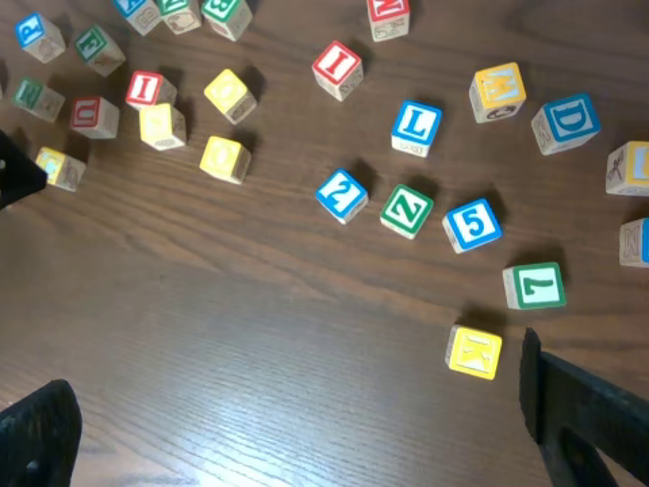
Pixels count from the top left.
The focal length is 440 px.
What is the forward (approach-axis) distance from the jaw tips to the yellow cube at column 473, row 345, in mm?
Around 176 mm.
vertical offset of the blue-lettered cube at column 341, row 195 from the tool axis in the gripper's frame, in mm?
Down 38 mm.
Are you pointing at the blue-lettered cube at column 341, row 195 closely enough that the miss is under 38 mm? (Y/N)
N.
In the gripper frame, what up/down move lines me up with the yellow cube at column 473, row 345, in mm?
Down 122 mm.
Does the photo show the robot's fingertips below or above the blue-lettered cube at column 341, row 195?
Below.
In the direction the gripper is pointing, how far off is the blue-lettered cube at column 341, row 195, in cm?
Around 25.2 cm.
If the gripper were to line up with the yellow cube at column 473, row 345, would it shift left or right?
Right.
